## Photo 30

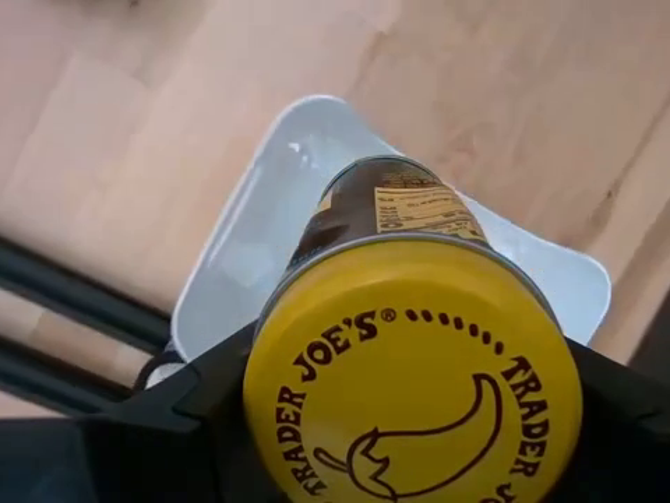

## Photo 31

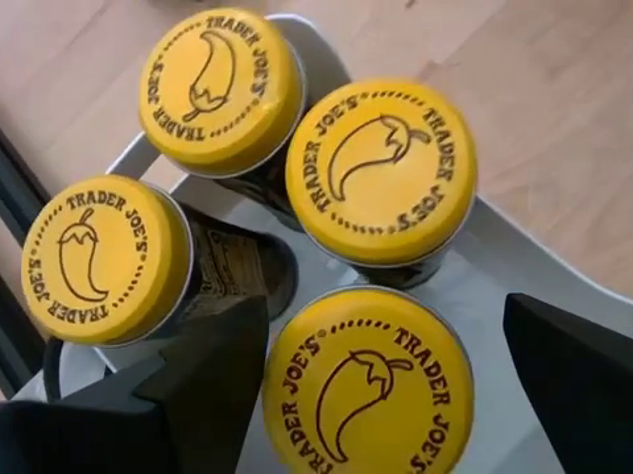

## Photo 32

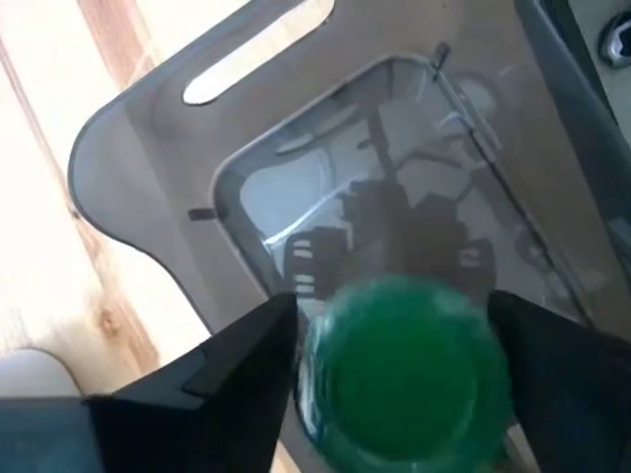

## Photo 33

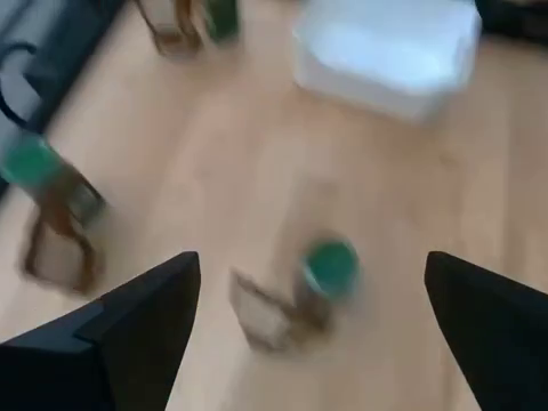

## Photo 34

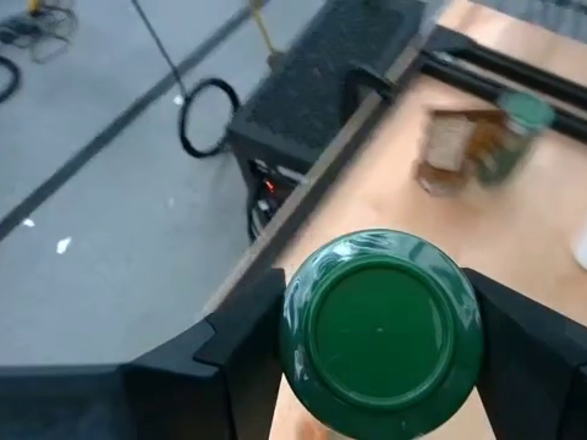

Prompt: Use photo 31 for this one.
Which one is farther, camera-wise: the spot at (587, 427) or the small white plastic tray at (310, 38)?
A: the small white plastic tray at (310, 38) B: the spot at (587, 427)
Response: A

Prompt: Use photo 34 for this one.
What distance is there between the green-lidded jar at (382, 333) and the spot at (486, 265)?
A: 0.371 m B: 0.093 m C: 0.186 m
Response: A

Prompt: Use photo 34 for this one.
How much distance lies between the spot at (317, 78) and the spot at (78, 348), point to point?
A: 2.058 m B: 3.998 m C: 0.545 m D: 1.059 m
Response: D

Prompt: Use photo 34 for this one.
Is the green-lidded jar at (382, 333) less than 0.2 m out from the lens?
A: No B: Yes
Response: B

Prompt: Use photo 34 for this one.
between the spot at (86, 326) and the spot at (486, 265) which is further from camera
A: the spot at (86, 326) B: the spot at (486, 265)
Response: A

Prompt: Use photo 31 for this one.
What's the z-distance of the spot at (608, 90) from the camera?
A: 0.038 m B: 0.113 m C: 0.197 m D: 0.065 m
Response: C

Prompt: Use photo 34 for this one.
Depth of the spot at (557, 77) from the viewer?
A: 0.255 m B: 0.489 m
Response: B

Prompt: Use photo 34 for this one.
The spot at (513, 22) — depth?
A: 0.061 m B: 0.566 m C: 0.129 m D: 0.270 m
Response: B

